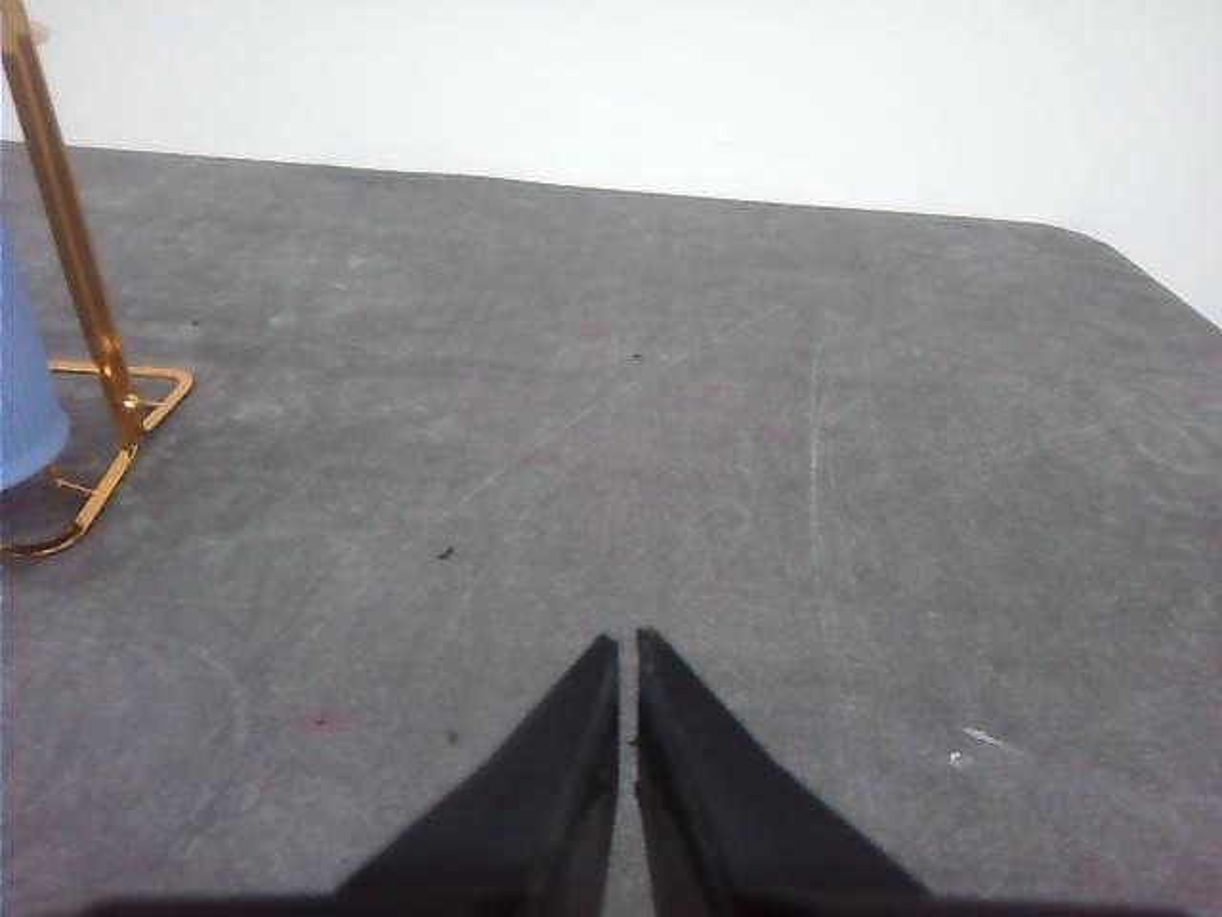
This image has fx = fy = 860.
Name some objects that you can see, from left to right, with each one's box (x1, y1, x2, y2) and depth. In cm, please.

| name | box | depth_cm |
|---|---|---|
| copper metal stand | [0, 0, 193, 558] | 34.1 |
| blue cup | [0, 218, 69, 489] | 26.7 |

